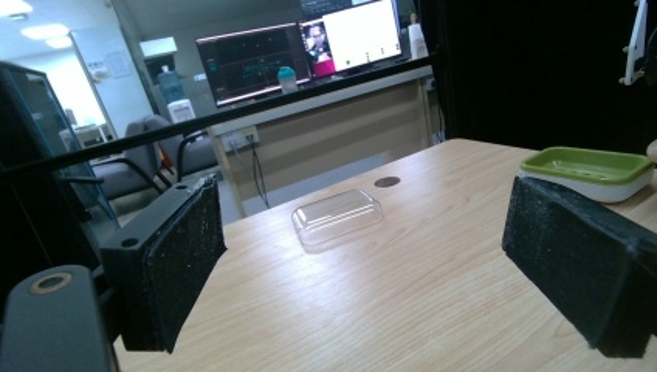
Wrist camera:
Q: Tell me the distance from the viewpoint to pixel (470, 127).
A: Around 1.20 m.
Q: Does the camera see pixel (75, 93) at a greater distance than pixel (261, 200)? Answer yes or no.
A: Yes
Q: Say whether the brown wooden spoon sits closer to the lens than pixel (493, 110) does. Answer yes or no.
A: I'd need a view that shows the brown wooden spoon, and this one doesn't.
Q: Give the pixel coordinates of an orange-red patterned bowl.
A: No orange-red patterned bowl in view, so I can't say.
